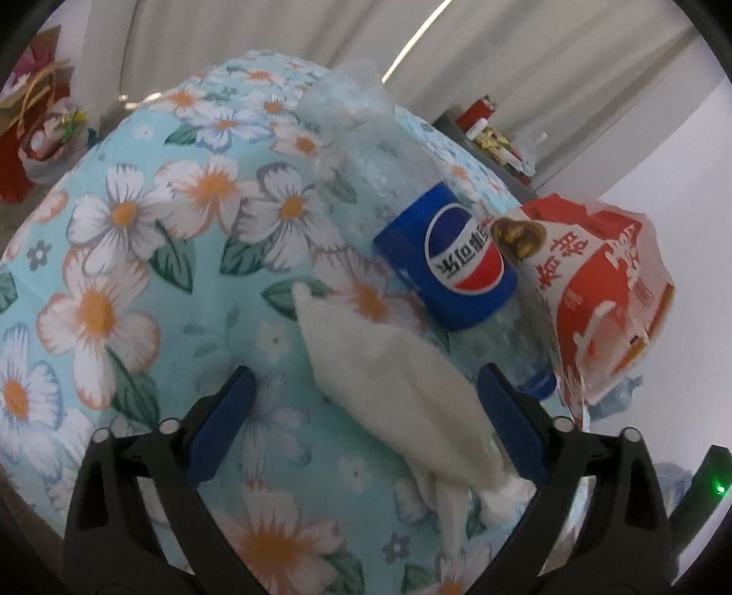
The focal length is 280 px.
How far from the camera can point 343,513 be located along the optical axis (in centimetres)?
9.8

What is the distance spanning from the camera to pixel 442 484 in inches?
4.62

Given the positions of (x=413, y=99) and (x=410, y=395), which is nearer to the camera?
(x=410, y=395)

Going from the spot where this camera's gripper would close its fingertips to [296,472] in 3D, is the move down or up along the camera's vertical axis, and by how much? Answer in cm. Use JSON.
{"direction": "down", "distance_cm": 4.1}

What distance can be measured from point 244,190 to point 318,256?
0.209 feet

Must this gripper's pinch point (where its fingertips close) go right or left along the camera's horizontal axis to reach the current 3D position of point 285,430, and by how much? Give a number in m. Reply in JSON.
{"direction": "left", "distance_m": 0.035}

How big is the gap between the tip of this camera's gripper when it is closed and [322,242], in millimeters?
79

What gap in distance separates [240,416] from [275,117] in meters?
0.245

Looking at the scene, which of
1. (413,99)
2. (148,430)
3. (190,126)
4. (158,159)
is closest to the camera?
(148,430)

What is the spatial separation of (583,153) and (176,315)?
1.680 metres

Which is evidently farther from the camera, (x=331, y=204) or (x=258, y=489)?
(x=331, y=204)

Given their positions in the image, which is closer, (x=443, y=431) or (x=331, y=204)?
(x=443, y=431)

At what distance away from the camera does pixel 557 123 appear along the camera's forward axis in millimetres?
1022

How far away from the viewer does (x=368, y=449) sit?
0.120m

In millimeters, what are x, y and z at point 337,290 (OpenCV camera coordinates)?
(-17, -1, 156)

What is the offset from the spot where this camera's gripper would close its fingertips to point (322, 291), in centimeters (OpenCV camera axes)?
(-2.4, -3.5, 2.0)

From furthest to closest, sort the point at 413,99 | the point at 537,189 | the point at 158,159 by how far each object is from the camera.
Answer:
the point at 537,189, the point at 413,99, the point at 158,159

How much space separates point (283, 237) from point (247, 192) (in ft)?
0.130

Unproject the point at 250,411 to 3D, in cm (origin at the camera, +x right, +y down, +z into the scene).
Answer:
(-4.8, 4.9, 10.3)

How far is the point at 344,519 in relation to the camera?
0.315 ft

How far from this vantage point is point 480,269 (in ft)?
0.498

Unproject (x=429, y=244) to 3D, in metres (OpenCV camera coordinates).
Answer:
(0.034, -0.026, 0.152)

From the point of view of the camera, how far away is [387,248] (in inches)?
6.74

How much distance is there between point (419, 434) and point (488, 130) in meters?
1.253

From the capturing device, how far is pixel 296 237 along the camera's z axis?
6.28 inches

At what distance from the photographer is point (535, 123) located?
3.475ft

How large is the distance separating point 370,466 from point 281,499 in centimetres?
4.6
